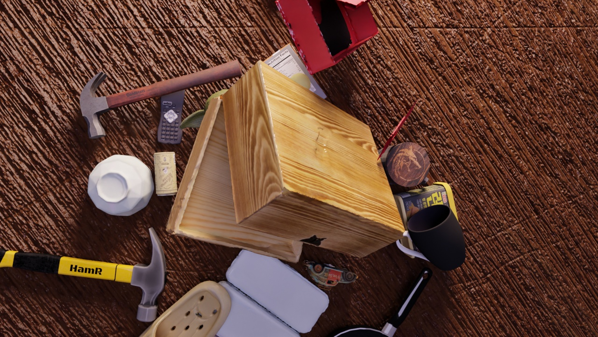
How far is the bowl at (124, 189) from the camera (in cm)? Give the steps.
Edges: (87, 186), (154, 186)
Physical span ≈ 12.1 cm
Span in pixels = 154 - 87 = 67 px
Focal length ≈ 430 px
Depth = focal length × physical span / span in pixels = 430 × 12.1 / 67 = 77.7 cm
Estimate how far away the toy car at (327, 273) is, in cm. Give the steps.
Edges: (306, 268), (357, 277)
Physical span ≈ 10.1 cm
Span in pixels = √((357 - 306)² + (277 - 268)²) = 52 px
Depth = focal length × physical span / span in pixels = 430 × 10.1 / 52 = 83.5 cm
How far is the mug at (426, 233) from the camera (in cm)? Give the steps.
Edges: (396, 243), (465, 243)
Physical span ≈ 12.5 cm
Span in pixels = 465 - 396 = 69 px
Depth = focal length × physical span / span in pixels = 430 × 12.5 / 69 = 77.9 cm
